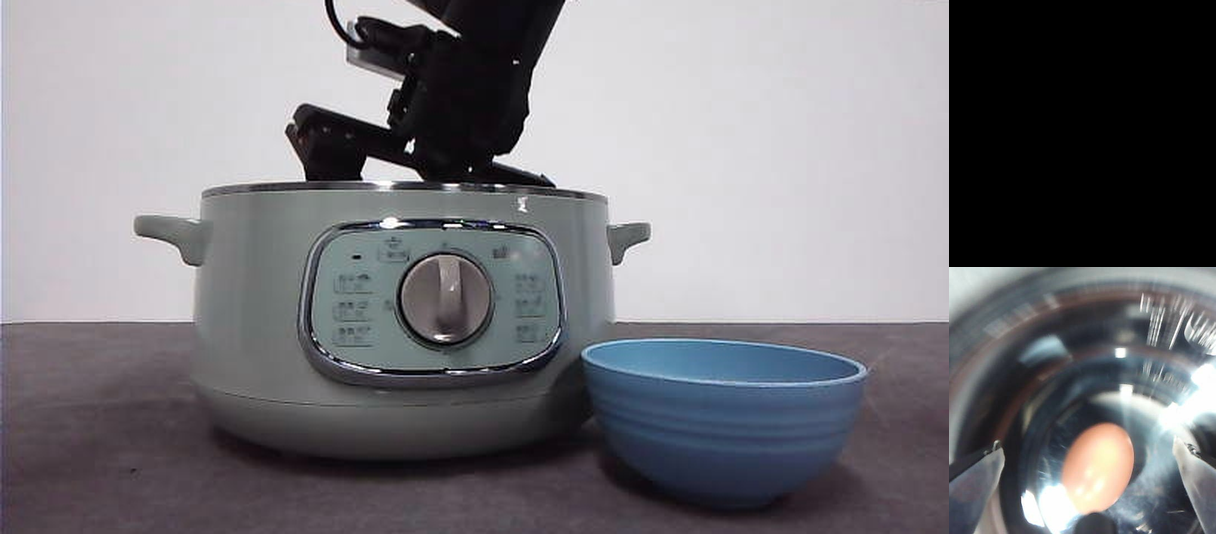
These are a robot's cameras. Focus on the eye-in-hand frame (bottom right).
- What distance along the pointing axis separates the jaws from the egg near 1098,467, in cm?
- 1.0 cm
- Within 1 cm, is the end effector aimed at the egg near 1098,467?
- no
